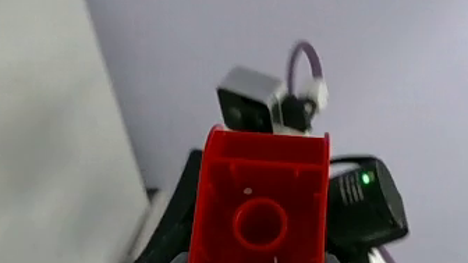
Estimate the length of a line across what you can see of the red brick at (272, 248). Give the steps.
Actual size: about 3.1 cm
Endpoints: (191, 241), (323, 253)
Size in the image = sqrt((323 - 191)^2 + (253 - 241)^2) = 133 px
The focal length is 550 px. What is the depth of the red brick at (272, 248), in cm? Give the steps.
Distance from the camera = focal length * actual size / size in the image = 550 * 3.1 / 133 = 12.8 cm
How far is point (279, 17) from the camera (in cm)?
71.2
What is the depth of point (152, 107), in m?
0.774
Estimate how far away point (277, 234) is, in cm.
13.3
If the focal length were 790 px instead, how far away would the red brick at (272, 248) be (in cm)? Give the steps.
Distance from the camera = focal length * actual size / size in the image = 790 * 3.1 / 133 = 18.4 cm
